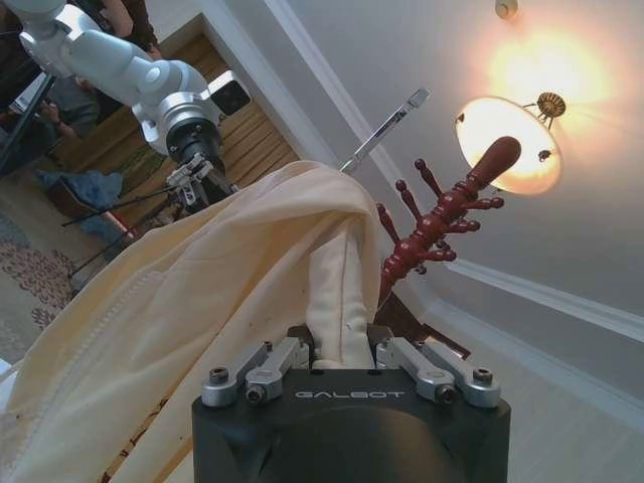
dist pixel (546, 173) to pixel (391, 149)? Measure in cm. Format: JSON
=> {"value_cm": 201.2}
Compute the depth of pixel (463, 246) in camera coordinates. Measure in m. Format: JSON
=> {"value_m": 3.920}
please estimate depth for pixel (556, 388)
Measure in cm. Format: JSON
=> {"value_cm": 367.3}
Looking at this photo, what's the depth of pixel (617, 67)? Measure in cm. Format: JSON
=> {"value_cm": 158.0}
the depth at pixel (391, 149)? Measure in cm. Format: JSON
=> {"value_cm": 363.9}
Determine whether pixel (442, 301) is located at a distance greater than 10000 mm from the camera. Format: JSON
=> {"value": false}
